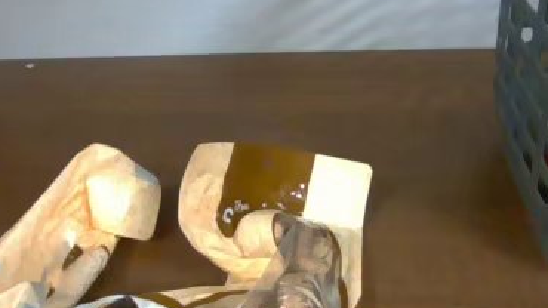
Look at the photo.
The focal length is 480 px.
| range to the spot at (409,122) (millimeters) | 459 |
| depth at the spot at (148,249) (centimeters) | 34.0 |
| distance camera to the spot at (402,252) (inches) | 12.6 |
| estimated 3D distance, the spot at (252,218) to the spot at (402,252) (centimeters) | 10.5 |
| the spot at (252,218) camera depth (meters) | 0.297 |
